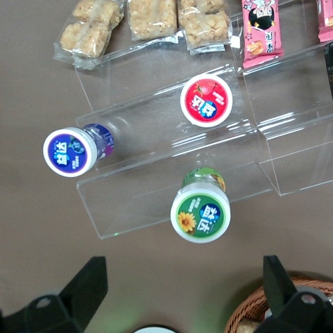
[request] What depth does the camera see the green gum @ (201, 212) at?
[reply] Approximately 242 mm.
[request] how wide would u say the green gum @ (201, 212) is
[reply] Approximately 52 mm.
